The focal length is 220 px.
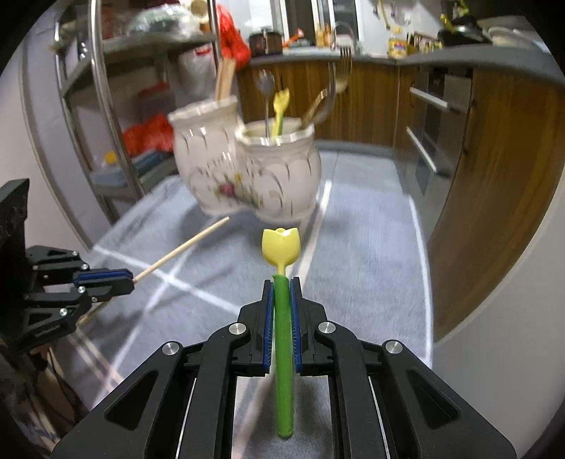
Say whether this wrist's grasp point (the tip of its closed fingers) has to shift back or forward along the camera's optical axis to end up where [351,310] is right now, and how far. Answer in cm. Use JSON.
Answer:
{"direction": "forward", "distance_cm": 3.0}

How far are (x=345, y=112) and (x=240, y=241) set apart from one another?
1514 millimetres

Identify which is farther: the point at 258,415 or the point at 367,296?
the point at 367,296

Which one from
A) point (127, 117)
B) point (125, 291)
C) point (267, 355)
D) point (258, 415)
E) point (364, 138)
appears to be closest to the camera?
point (267, 355)

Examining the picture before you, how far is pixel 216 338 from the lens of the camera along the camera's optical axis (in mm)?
73

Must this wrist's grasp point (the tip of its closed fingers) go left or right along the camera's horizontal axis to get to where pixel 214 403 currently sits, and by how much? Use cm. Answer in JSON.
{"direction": "left", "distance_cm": 2.0}

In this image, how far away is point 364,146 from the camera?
1.489 m

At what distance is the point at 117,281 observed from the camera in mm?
140

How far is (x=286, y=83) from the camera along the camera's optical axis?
4.321 ft

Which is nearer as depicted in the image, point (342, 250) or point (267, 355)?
point (267, 355)

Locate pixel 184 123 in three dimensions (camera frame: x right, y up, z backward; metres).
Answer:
(-0.100, 0.112, -0.186)

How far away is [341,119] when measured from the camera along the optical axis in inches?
55.24

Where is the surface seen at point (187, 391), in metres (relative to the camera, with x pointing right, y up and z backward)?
(-0.036, -0.060, -0.060)

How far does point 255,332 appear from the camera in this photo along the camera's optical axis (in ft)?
0.262

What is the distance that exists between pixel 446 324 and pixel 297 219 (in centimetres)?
49.5

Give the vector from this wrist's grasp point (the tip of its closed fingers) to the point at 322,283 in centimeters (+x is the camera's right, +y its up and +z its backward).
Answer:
(3.3, -0.7, -5.3)

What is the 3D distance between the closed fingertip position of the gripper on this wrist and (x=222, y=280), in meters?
0.088

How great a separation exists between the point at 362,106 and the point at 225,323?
1.606 m

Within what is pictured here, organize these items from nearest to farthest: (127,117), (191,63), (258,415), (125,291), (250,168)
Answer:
(258,415), (125,291), (250,168), (127,117), (191,63)

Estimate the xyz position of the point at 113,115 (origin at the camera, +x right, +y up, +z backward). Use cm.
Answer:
(-42.3, 29.5, -35.7)

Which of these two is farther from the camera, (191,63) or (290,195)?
(191,63)

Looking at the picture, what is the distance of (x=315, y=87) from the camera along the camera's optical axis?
1284 mm

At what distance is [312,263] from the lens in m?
0.199

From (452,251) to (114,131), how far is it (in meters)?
0.936

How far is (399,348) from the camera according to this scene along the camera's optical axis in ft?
0.209

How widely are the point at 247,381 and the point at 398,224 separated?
21.9cm

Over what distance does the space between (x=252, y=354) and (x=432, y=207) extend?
807 mm
